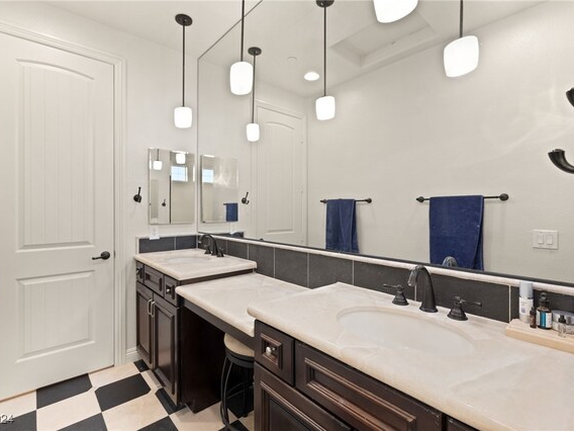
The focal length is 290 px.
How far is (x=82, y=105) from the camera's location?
2.10 m

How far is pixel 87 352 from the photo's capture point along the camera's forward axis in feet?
7.02

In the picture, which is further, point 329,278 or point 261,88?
point 261,88

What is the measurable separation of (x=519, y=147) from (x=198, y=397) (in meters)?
2.02

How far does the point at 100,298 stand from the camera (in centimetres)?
221

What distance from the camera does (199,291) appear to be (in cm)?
155

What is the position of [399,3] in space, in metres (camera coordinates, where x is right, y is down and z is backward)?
(0.43, -0.80, -1.10)

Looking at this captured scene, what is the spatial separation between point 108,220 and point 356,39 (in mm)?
2120

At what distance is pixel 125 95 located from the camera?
229 centimetres

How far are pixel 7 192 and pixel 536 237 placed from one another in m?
2.78

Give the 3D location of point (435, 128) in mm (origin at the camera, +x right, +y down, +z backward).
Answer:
(600, -351, -1185)

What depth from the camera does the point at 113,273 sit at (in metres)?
2.26

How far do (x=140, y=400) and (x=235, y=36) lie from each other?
2.70 meters

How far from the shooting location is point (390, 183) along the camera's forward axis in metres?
1.34

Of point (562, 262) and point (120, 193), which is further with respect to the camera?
point (120, 193)

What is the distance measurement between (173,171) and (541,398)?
2592 millimetres

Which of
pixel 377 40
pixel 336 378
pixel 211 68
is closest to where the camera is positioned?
pixel 336 378

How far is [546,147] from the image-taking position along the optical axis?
915 millimetres

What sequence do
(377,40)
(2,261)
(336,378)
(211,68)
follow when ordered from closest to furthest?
(336,378), (377,40), (2,261), (211,68)

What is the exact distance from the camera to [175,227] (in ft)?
8.46

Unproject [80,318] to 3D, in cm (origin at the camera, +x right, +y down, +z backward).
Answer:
(-156, 77, -212)

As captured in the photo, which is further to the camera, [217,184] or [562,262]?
[217,184]

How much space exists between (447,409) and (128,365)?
2471 mm
